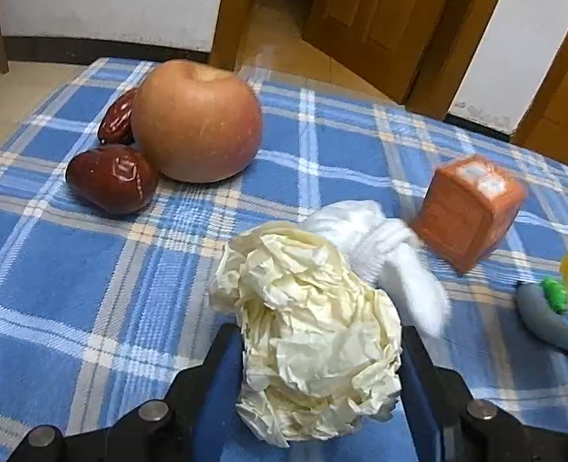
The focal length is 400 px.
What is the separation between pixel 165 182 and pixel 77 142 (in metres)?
0.077

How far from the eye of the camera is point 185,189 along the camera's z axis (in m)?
0.222

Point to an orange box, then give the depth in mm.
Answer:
[470,208], 193 mm

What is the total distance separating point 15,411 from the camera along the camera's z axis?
11.7 cm

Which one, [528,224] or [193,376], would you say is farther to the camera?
[528,224]

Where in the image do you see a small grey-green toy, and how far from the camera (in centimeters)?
(555, 315), 18.4 centimeters

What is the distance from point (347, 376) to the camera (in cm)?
9.2

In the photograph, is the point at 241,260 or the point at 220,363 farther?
the point at 241,260

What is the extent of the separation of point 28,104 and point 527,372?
1614 mm

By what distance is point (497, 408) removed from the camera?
7.0 cm

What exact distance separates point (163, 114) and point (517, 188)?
0.199 meters

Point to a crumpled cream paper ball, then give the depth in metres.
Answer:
(313, 332), 0.096 metres

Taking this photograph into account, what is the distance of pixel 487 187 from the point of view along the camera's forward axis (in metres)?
0.194

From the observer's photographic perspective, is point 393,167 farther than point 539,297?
Yes

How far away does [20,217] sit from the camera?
0.598 feet

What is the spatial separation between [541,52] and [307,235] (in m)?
1.697

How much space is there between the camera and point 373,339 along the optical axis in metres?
0.095

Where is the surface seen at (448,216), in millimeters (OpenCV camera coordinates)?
(91, -8, 207)

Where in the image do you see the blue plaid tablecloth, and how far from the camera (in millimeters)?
[25, 296], 153 millimeters

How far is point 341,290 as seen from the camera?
0.103 m

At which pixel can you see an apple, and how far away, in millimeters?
(195, 121), 190 millimeters

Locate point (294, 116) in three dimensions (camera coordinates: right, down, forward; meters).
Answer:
(0.008, -0.089, 0.303)
